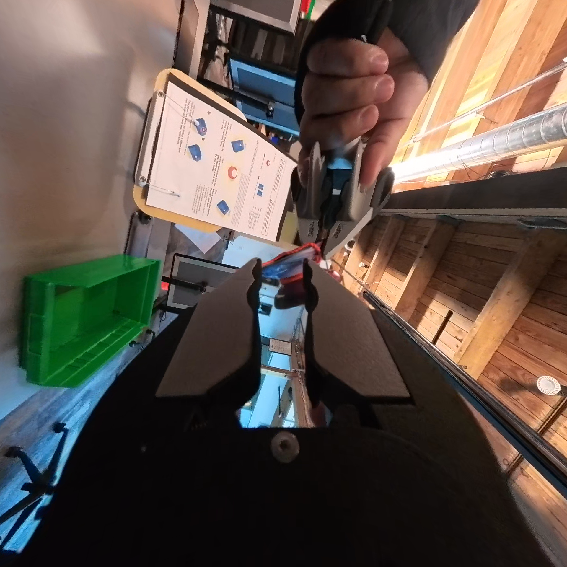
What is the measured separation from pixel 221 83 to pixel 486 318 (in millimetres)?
3863

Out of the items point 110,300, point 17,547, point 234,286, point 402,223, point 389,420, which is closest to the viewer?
point 389,420

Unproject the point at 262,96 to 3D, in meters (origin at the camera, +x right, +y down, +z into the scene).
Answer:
(-0.080, -0.703, 0.892)

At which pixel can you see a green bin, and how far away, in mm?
(86, 316), 579 mm

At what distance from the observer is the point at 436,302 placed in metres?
3.086

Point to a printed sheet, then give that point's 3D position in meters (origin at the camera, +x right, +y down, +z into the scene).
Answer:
[214,172], at (-0.190, -0.308, 0.658)

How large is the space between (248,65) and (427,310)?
336.3 cm

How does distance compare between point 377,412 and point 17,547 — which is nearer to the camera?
point 377,412

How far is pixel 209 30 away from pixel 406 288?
3.541 m

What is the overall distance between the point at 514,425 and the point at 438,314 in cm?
159.4

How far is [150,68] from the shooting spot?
1.829 feet

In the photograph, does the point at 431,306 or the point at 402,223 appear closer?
the point at 431,306

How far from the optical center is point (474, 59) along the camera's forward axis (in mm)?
3602

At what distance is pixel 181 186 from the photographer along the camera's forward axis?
24.43 inches

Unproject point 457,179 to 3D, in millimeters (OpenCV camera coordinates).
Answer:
(2140, -1277, 2919)

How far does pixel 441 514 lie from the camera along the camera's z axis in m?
0.041

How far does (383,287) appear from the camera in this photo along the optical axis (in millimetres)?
4462

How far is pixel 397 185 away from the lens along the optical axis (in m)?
3.766

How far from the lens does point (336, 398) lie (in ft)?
0.229
